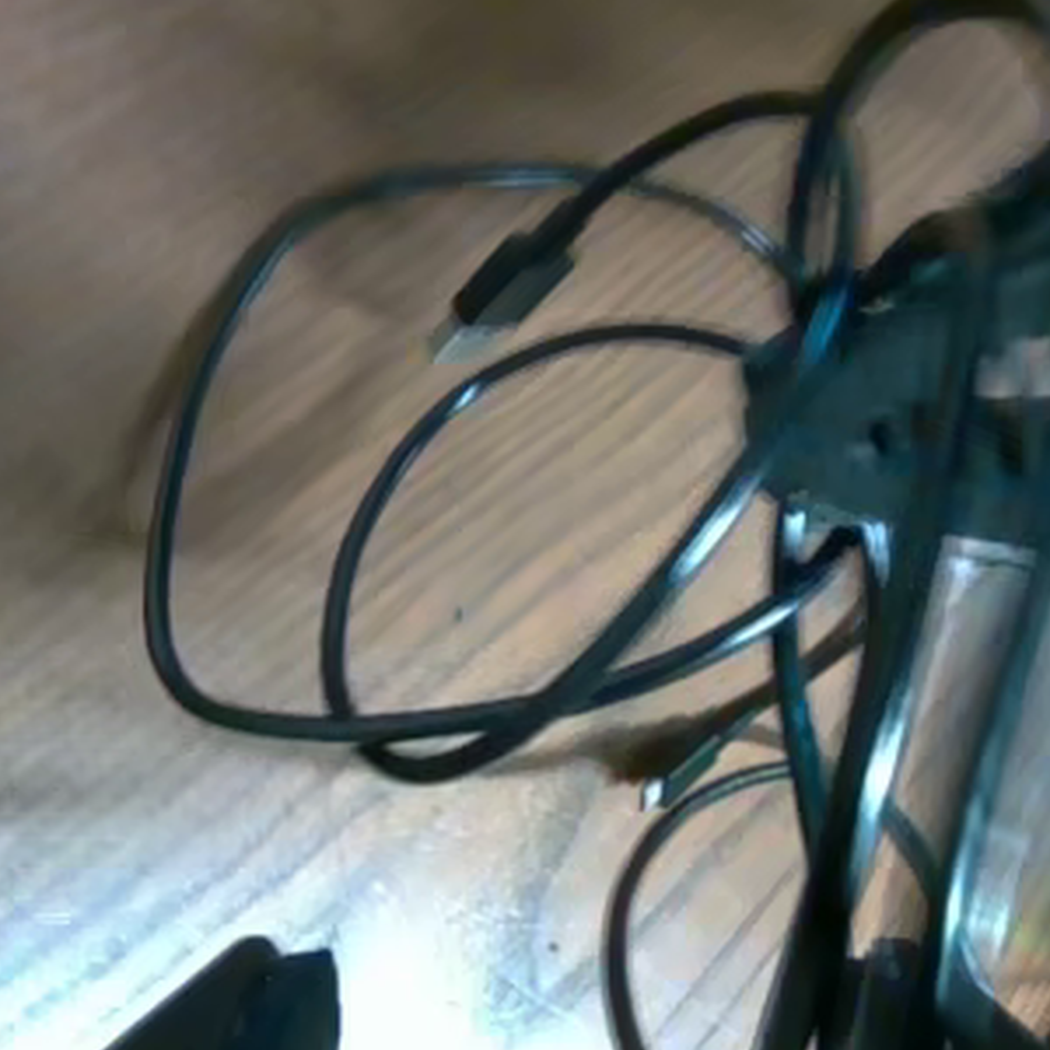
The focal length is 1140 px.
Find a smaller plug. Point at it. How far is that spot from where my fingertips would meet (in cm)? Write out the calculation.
Where the fingertips would meet: pixel (571, 1006), depth ≈ 9.5 cm
Smaller plug: pixel (523, 271), depth ≈ 25.4 cm
Ahead = object depth - fingertip depth = 25.4 - 9.5 = 15.9 cm
Right of the fingertips ≈ -1.2 cm
Down from the fingertips ≈ -10.8 cm
Straight-line distance = sqrt(ahead^2 + right^2 + down^2) = sqrt(15.9^2 + (-1.2)^2 + (-10.8)^2) = 19.3 cm
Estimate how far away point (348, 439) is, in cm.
24.2
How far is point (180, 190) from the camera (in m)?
0.227
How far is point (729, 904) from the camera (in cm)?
28.6
